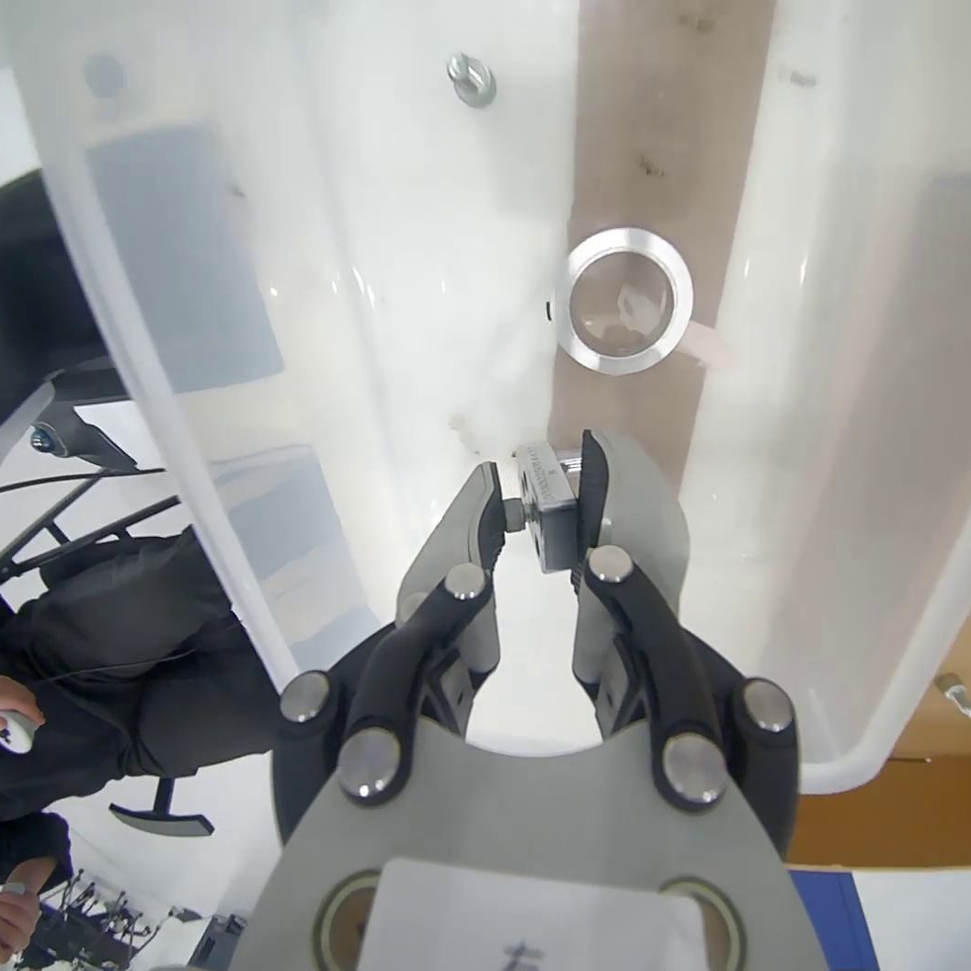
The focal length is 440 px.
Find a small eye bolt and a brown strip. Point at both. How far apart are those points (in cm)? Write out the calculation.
Small eye bolt: pixel (471, 80), depth ≈ 13.7 cm
Brown strip: pixel (660, 138), depth ≈ 13.9 cm
Difference in the image plane ≈ 6.4 cm
Depth difference = 13.9 - 13.7 = 0.2 cm
Straight-line distance = √(difference in the image plane² + depth difference²) = √(6.4² + 0.2²) = 6.4 cm
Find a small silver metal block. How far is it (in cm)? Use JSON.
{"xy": [553, 521], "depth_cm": 11.8}
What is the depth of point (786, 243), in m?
0.149
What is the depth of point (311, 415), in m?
0.198
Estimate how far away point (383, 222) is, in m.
0.161
